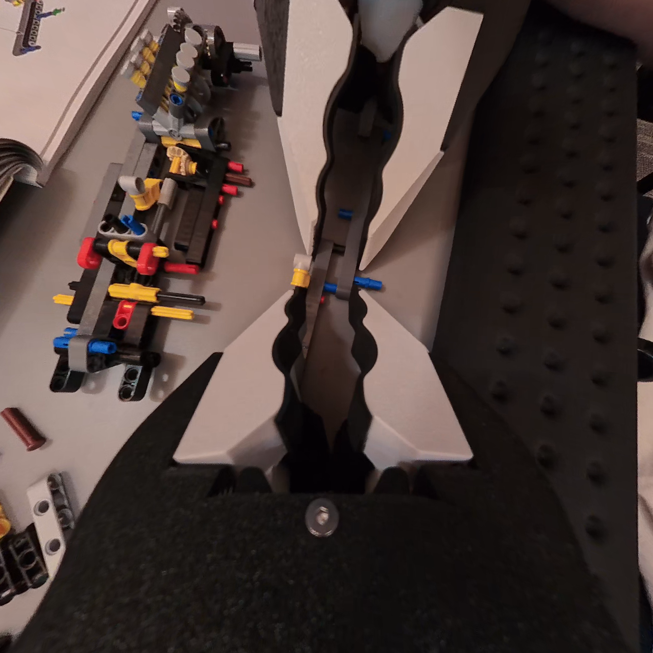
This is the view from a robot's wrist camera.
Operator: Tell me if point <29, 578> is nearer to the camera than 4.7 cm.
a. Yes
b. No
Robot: b.
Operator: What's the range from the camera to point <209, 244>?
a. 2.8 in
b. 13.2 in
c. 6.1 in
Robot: c.
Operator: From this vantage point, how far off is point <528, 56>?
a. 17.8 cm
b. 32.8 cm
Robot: a.
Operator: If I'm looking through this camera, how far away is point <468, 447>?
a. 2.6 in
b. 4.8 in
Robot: a.
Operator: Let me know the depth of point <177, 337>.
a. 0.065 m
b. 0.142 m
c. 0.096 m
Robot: b.
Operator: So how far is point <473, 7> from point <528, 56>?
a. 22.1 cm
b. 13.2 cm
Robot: b.
